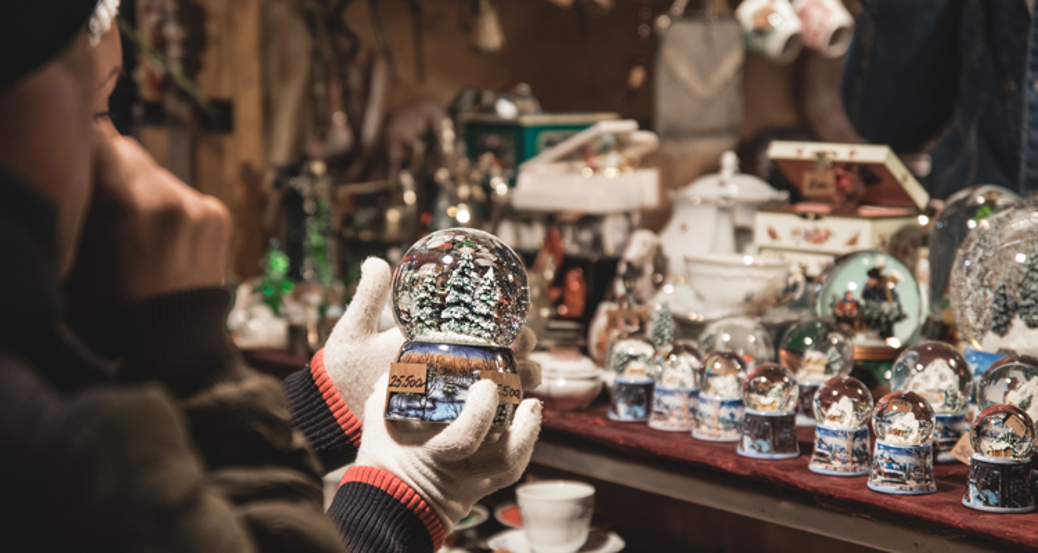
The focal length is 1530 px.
### The white knit glove at pixel (451, 450) less wide than 200mm? Reply YES or NO.
YES.

### width check, the snow globe with painted base at pixel (456, 325) vs 130mm: is it wider
Reply YES or NO.
NO.

### Guess how far the white knit glove at pixel (451, 450) is from the lens. Measure in mm. Leave out the unit.
1066

### Longest visible extent of the snow globe with painted base at pixel (456, 325) (mm)? Leave out the unit.
145

